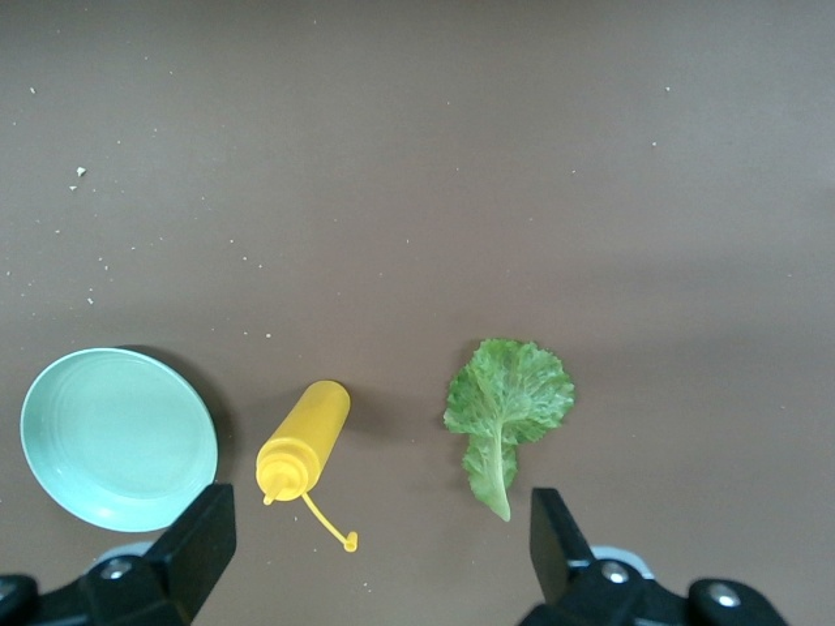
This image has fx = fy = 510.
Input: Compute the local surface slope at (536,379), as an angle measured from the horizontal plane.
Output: Roughly 16 degrees
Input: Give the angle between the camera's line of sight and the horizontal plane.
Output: Roughly 77 degrees
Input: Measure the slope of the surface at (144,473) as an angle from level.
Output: Roughly 1 degree
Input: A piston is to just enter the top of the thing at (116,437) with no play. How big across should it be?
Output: Roughly 181 mm
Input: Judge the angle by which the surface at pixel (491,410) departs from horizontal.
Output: Roughly 16 degrees
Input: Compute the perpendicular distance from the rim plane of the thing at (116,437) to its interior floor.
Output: Roughly 20 mm
